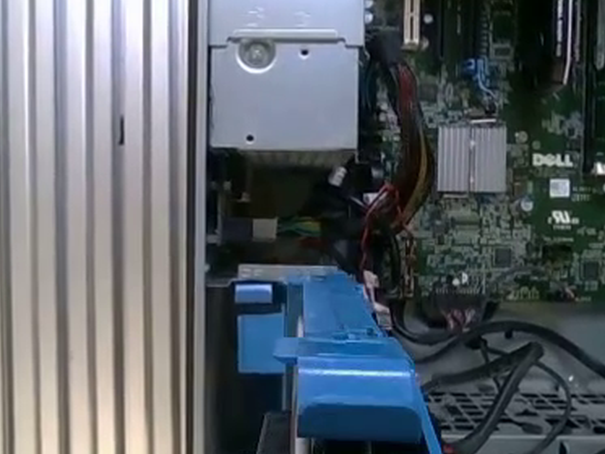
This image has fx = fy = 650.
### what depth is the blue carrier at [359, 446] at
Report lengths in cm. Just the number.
10.9

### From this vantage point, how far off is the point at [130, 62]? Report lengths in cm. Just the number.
43.9

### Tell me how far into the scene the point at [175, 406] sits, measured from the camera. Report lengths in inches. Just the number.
17.5

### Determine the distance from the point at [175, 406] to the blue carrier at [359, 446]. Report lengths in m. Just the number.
0.361

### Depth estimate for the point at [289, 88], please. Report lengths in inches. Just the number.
10.7

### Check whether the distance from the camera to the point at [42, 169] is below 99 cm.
yes

